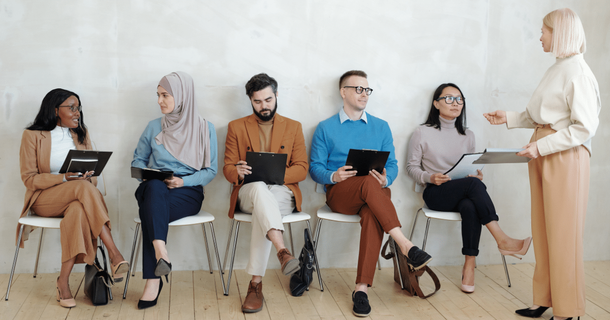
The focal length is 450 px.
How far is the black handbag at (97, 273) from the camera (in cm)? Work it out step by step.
Edges: (100, 246), (98, 305)
Real size: about 32.5 cm
Apparent size = sqrt((100 - 98)^2 + (305 - 246)^2) = 59 px
Distance from the camera = focal length * real size / apparent size = 450 * 32.5 / 59 = 247.9 cm
